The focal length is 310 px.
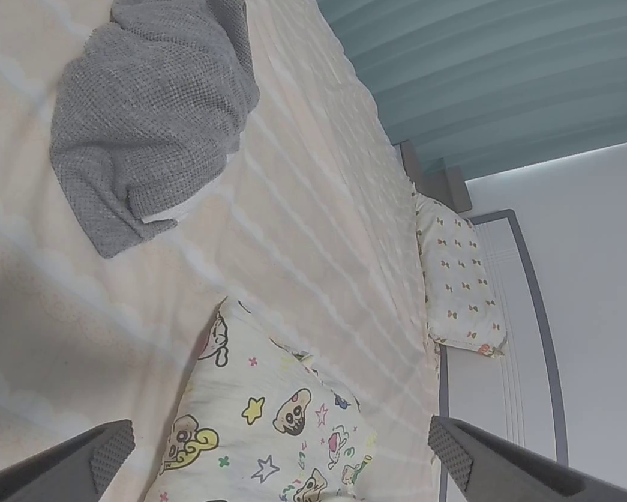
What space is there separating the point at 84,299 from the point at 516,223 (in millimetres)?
1743

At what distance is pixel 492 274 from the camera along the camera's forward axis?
4.405 ft

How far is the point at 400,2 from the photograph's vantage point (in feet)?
3.463

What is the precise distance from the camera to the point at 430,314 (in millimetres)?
1024

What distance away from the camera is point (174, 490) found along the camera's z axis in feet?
0.456

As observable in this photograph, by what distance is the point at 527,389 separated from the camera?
0.956 meters

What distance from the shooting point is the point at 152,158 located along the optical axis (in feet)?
0.541

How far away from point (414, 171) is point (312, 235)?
1.358 m

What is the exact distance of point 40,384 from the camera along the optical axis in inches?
4.74

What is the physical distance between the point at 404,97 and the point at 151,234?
152.4 centimetres

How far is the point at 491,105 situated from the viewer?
1.371 meters

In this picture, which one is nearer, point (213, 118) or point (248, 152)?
point (213, 118)

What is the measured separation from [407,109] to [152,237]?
61.30 inches

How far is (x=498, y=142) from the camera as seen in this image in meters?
1.536

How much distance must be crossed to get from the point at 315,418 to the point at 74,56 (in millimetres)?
373

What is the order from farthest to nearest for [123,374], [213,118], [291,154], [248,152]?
1. [291,154]
2. [248,152]
3. [213,118]
4. [123,374]

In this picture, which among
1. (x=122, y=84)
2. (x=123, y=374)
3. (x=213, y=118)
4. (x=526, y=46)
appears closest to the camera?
(x=122, y=84)

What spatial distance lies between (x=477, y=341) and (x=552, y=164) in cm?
118.9

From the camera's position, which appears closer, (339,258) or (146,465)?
(146,465)

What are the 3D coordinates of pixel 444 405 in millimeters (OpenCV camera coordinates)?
(520, 584, 1084)

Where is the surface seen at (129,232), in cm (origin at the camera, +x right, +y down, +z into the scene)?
(-12.3, -1.4, 18.8)

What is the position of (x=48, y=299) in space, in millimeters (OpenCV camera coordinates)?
(-149, 26, 137)
